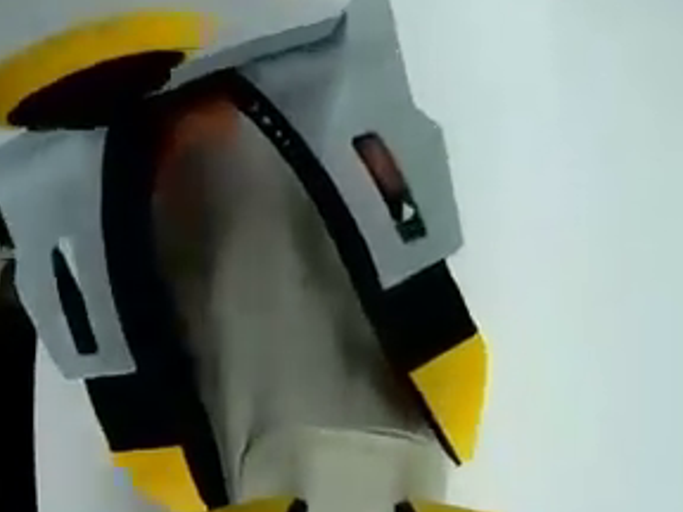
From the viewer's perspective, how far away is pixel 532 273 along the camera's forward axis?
0.497ft

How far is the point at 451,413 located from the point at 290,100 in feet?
0.29

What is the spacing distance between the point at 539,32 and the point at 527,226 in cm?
7.5

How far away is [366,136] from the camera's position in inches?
4.07

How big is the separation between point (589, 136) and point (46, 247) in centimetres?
16.8

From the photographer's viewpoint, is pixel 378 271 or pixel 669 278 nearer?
pixel 378 271

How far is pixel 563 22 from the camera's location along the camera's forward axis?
161 millimetres

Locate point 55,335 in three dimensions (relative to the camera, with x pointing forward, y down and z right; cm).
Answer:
(10.6, 1.8, -6.9)

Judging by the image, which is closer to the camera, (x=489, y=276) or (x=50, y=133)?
(x=50, y=133)

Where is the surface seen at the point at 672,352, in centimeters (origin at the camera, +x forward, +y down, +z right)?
(14.8, 3.3, 11.8)

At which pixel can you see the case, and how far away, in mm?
(266, 325), 151 mm

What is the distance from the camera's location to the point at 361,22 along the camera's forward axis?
94mm

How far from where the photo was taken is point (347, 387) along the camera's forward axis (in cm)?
14.8

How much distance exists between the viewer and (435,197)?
10.9 cm

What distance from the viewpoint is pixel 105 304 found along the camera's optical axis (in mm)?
105

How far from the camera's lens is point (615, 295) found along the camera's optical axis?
0.493 feet
